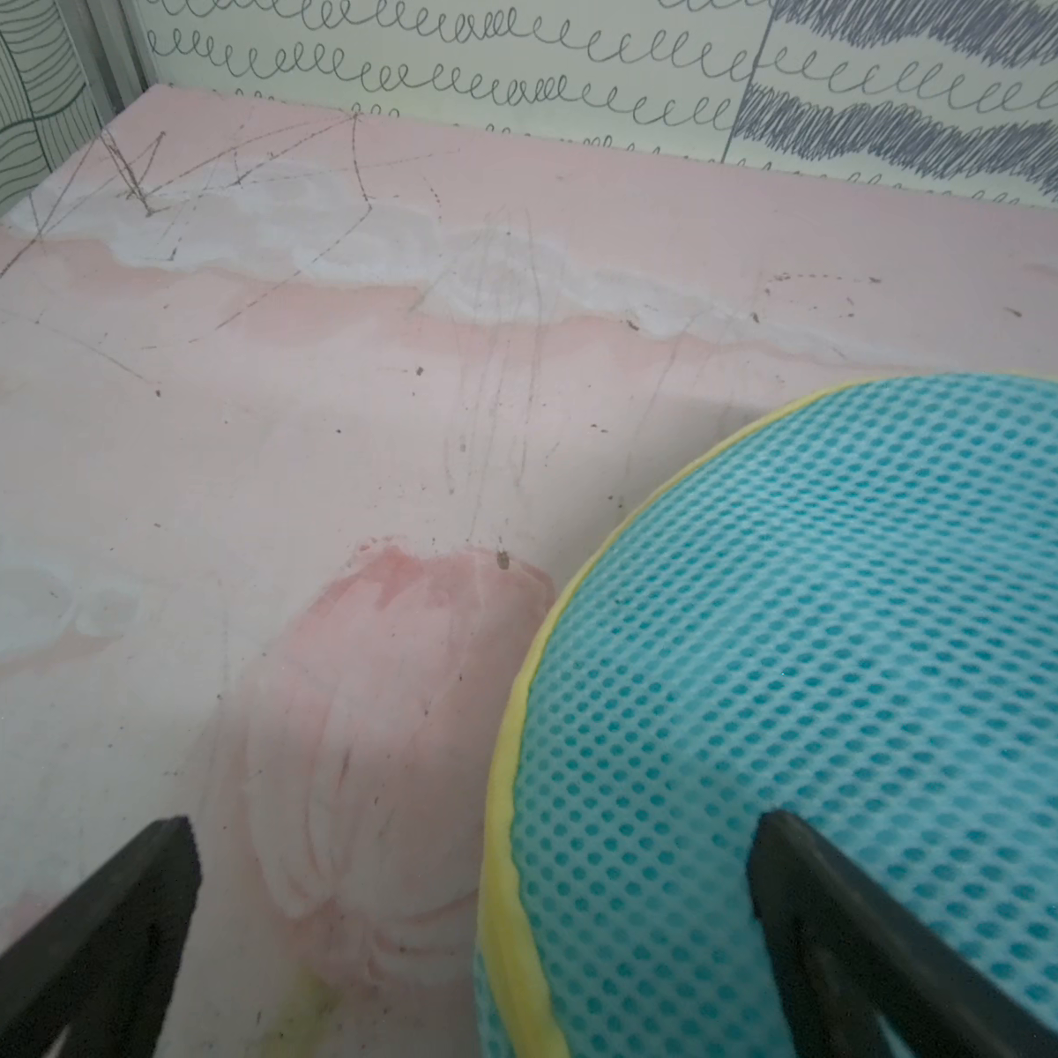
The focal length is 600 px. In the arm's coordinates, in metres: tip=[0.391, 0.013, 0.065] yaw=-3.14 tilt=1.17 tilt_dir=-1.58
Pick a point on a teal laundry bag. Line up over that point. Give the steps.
Teal laundry bag: pixel (957, 622)
Going straight down, the gripper lands at: (467, 909)
Error right in the picture: about 0.091 m
Error up in the picture: about 0.035 m
Picture right, in the arm's axes = (cos(yaw), sin(yaw)) = (cos(-3.14), sin(-3.14)) = (-1.000, -0.002)
Picture up, in the arm's axes = (-sin(yaw), cos(yaw)) = (0.002, -1.000)
Move = error right * picture right + error up * picture up = 0.091 * (-1.000, -0.002) + 0.035 * (0.002, -1.000) = (-0.091, -0.035) m
Target = tip + move = (0.391, 0.013) + (-0.091, -0.035) = (0.300, -0.022) m
Distance to move = sqrt((-0.091)^2 + (-0.035)^2) = 0.097 m
Lined up before moving (within 0.02 m)? 0.097 >= 0.02, so no
